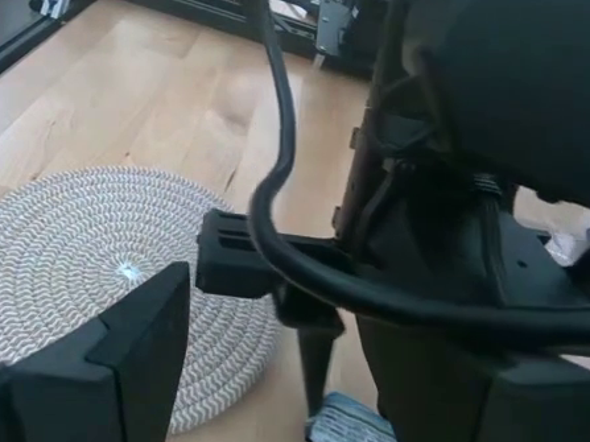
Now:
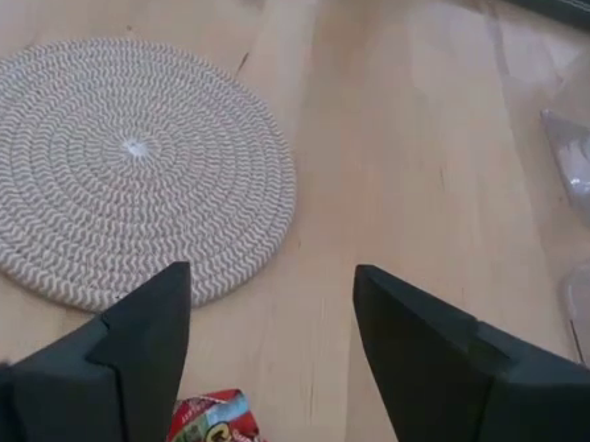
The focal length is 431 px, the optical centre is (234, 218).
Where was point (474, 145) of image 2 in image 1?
hidden
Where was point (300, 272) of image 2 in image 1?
[287, 389]
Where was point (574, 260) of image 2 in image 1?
hidden
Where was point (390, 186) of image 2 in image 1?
hidden
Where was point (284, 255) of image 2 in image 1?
[272, 372]
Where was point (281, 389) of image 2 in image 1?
out of view
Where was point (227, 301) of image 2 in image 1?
[217, 423]
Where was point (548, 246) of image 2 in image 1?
hidden
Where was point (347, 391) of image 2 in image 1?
out of view
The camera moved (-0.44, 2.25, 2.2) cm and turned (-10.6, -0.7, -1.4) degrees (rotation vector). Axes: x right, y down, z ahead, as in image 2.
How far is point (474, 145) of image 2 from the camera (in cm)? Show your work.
In image 1: hidden, so can't triangulate
Estimated depth ≈ 34.4 cm
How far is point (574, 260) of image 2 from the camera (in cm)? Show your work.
In image 1: hidden, so can't triangulate
Estimated depth ≈ 30.0 cm
